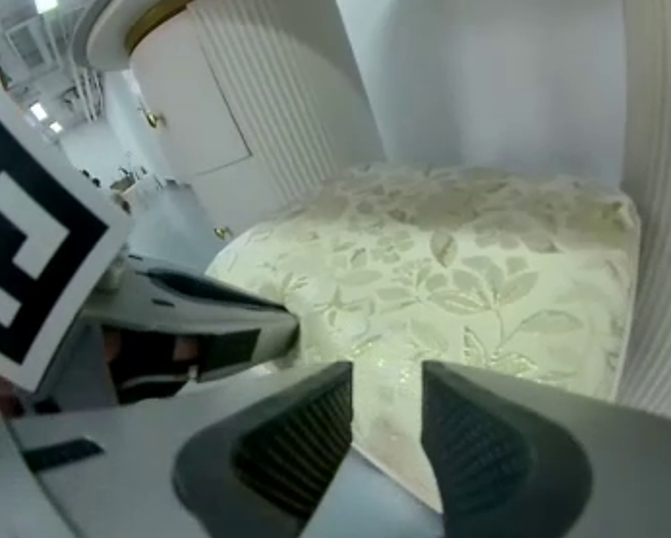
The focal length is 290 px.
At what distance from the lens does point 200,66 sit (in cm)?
32.8

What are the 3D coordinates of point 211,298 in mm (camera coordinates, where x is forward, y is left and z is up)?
(185, 78, -20)

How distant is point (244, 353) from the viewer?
0.522 feet

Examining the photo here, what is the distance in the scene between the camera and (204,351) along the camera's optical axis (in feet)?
0.452

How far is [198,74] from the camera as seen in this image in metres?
0.334

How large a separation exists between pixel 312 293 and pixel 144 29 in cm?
44.0

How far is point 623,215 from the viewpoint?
0.465ft

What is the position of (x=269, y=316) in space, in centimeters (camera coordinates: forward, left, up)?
(17.5, 3.8, -2.8)

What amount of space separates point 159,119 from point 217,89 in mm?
120

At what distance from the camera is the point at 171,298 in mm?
140

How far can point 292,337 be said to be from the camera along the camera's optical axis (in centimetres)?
18.7

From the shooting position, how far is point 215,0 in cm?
27.3

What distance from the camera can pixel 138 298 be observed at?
128mm

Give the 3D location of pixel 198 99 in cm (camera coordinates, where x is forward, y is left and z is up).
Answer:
(35.8, 20.3, 22.8)
